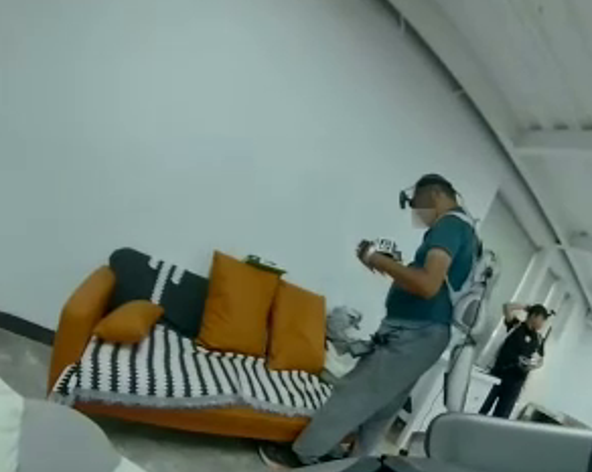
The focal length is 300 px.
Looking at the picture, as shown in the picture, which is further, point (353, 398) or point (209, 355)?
point (209, 355)

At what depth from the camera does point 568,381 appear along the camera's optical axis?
11.235 ft

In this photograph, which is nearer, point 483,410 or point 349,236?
point 349,236

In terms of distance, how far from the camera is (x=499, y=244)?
287.2cm

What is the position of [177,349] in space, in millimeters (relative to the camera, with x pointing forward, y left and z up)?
(1294, 536, -470)

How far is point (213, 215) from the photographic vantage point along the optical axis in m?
1.72

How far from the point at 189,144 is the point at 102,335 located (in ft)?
3.27

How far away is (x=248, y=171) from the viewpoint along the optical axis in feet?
5.76

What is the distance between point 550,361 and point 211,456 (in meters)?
5.29

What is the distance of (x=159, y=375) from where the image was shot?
1.07 meters

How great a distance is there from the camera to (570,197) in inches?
96.28

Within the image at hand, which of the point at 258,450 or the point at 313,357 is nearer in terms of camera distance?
the point at 258,450

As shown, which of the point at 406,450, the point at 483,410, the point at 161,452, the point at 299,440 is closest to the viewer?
the point at 161,452

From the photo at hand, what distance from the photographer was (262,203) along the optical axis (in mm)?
1804

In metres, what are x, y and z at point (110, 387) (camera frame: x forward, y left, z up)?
(0.953, 0.670, -0.481)

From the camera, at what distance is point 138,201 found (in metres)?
1.57

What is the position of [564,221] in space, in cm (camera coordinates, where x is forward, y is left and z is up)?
(283.7, -317.6, 34.0)

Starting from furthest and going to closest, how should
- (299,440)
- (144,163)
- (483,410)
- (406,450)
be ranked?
1. (483,410)
2. (406,450)
3. (144,163)
4. (299,440)

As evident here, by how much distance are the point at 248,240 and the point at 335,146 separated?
773 millimetres

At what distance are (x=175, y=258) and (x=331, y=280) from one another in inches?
37.54

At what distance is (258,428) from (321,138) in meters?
1.60

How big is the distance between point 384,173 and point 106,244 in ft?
5.55

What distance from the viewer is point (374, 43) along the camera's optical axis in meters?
1.90
